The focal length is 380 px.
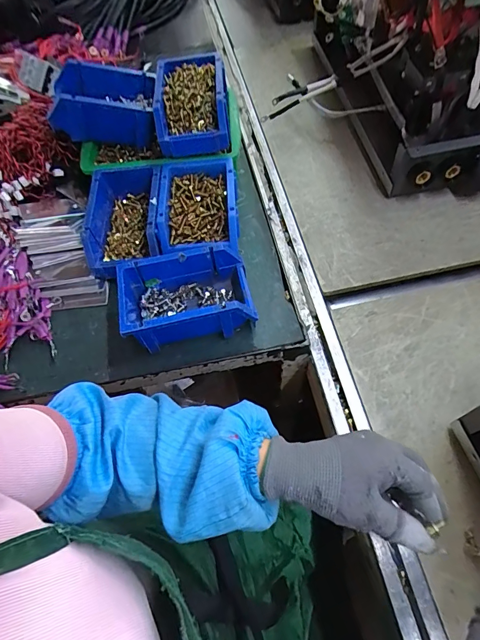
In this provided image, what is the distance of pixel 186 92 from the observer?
0.57 meters

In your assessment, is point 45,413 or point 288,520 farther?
point 288,520

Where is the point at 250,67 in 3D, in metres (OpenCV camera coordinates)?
(0.026, -0.603, 0.897)

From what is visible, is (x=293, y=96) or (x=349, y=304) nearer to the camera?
(x=349, y=304)

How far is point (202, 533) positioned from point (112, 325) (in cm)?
30.6

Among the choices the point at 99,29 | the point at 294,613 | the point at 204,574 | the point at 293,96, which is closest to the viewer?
the point at 204,574

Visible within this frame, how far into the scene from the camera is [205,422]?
334mm

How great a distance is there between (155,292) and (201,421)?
236 mm

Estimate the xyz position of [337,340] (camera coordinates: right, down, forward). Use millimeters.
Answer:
(132, 28, 510)

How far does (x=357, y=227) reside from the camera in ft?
1.97

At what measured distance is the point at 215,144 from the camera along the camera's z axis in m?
0.56

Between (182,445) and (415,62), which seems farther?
(415,62)

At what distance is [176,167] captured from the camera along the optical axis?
57.0 centimetres

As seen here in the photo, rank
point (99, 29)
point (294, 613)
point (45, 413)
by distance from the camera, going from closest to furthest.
point (45, 413) → point (294, 613) → point (99, 29)

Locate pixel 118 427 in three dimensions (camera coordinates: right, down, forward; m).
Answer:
(-0.103, 0.090, 0.316)

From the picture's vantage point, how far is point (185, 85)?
57.9cm

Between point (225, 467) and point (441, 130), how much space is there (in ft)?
1.84

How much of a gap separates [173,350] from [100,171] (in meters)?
0.30

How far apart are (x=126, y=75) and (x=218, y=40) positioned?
547 millimetres

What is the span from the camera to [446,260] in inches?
21.83

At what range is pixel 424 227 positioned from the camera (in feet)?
1.92

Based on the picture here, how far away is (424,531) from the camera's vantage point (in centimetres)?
28.9

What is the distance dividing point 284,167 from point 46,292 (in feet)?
1.49
